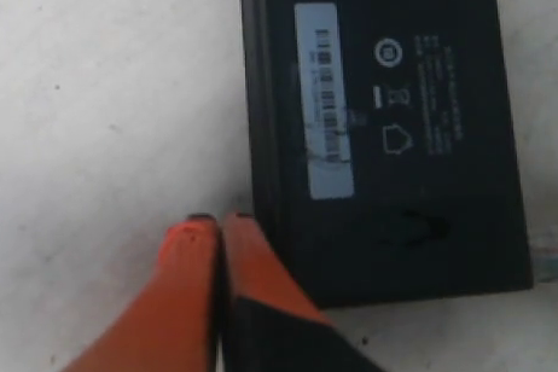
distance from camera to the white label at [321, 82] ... 12.0 centimeters
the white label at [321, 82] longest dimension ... 4.0 centimeters
